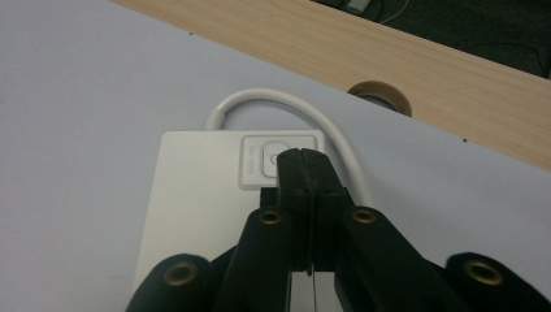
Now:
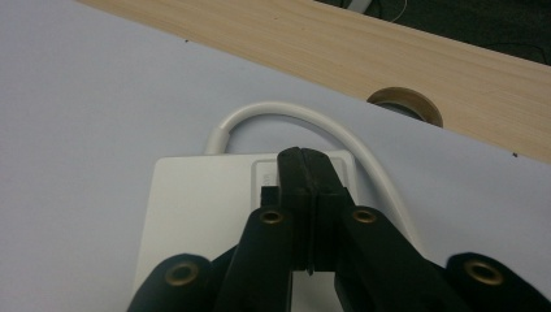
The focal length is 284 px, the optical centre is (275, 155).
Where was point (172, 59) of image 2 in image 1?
[177, 48]
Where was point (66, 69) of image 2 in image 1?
[84, 54]
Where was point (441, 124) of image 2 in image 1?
[410, 114]
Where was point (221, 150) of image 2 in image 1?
[217, 127]
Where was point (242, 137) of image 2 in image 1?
[236, 118]
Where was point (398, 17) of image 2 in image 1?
[398, 13]
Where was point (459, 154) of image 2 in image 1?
[418, 139]
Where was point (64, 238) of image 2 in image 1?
[84, 196]
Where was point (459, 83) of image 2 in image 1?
[430, 79]
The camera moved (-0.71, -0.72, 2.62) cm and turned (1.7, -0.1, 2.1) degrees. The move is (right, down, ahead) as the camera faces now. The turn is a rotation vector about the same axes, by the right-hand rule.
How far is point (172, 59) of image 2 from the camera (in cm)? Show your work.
Match in image 1: (177, 48)
Lens distortion: small
Corrected for the turn = (177, 48) rotated by (-1.7, 0.1, -2.1) degrees = (175, 61)
Disparity in x = 175 - 172 = 3 px, too small to triangulate
Depth by eye ≈ 17.8 cm
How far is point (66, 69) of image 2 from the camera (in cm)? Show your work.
Match in image 1: (84, 54)
Lens distortion: small
Corrected for the turn = (84, 54) rotated by (-1.7, 0.1, -2.1) degrees = (83, 70)
Disparity in x = 83 - 66 = 17 px
Pixels from centre = 83 - 275 = -192 px
Depth = (focal length × move right - pixels from centre × move ahead) / disparity = (284 × (-0.71) - (-192) × 2.62) / 17 = (-201.64 - (-503.04)) / 17 = 301.4 / 17 = 17.7 cm
